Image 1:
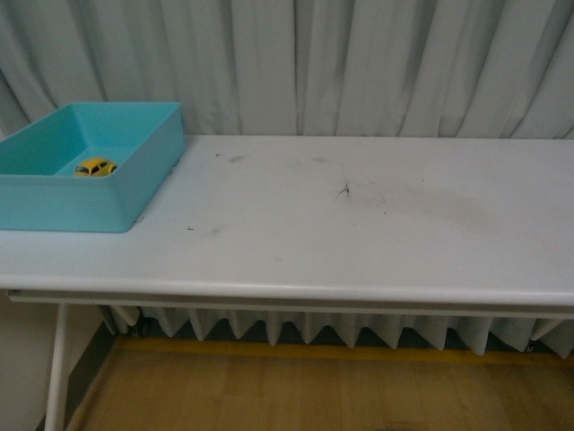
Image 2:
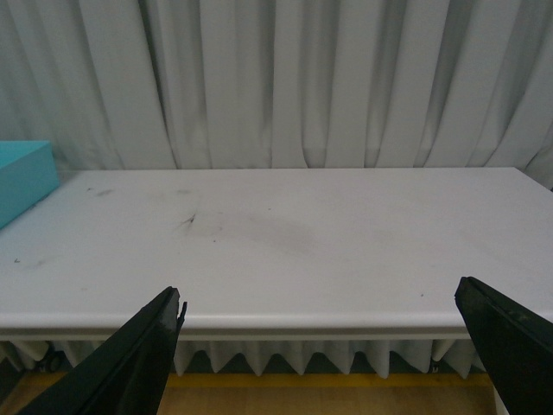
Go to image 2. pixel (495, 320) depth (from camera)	0.085 m
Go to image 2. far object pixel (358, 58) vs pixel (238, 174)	pixel (238, 174)
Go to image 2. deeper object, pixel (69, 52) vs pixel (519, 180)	pixel (519, 180)
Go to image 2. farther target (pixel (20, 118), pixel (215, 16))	pixel (20, 118)
